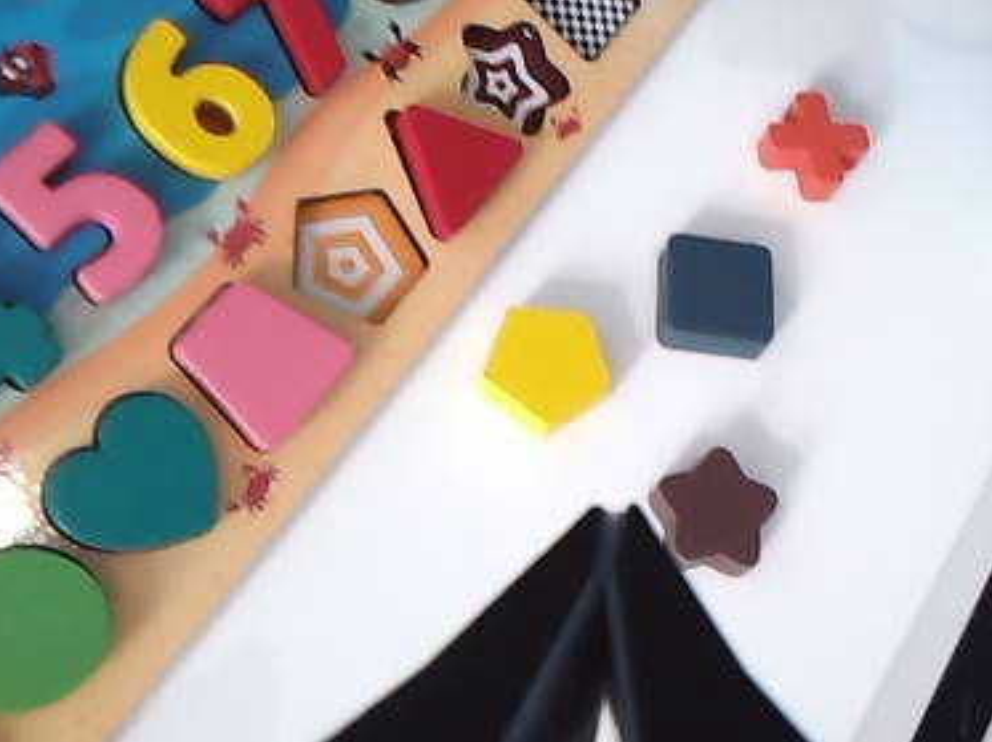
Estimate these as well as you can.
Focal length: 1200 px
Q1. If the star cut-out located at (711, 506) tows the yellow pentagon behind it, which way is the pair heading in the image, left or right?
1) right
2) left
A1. 1)

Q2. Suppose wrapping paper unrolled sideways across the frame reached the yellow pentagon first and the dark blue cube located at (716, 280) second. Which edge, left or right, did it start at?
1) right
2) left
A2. 2)

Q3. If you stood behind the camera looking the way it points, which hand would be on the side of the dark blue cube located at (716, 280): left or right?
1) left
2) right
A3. 2)

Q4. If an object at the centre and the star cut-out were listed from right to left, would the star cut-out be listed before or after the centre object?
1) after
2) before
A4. 2)

